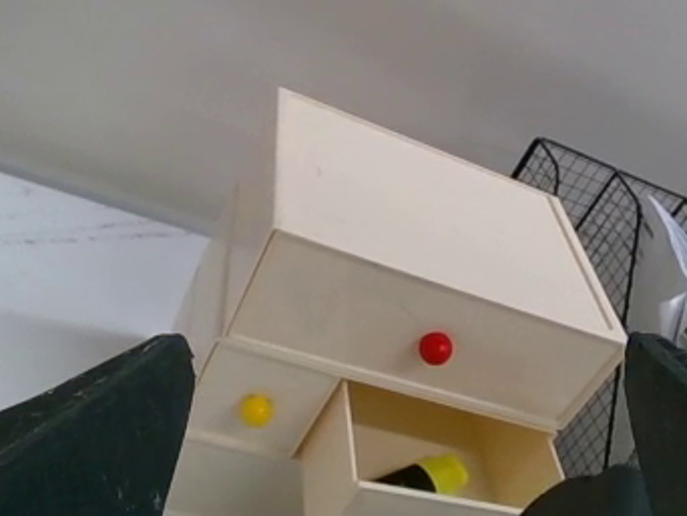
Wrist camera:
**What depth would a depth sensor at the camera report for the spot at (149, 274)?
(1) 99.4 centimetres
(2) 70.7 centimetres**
(2) 70.7 centimetres

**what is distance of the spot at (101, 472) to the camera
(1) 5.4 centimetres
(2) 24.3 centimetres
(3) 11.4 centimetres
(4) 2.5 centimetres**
(3) 11.4 centimetres

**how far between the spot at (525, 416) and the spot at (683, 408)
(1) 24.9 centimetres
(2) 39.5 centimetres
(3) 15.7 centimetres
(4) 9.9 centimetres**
(2) 39.5 centimetres

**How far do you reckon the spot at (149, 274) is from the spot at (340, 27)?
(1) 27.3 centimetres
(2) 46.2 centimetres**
(1) 27.3 centimetres

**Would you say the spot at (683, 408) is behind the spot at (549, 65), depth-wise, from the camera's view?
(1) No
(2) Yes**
(1) No

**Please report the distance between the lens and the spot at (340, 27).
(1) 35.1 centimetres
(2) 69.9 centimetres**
(2) 69.9 centimetres

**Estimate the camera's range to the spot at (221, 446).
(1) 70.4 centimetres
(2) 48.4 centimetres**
(2) 48.4 centimetres

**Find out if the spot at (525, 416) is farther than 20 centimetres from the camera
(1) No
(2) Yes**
(2) Yes

